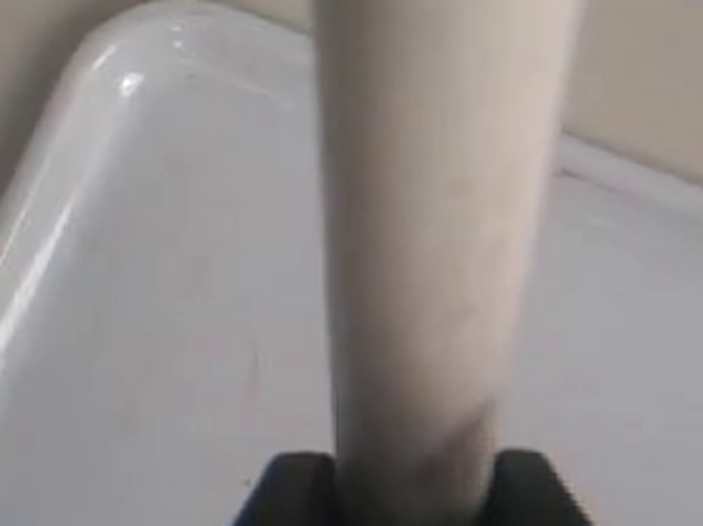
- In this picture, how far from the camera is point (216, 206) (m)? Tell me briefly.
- Depth: 0.310 meters.
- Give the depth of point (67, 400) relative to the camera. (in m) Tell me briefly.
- Depth: 0.308 meters.
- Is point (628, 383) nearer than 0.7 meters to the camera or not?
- yes
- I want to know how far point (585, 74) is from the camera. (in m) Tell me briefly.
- Looks like 0.307 meters.
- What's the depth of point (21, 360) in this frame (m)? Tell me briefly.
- 0.310 meters from the camera.
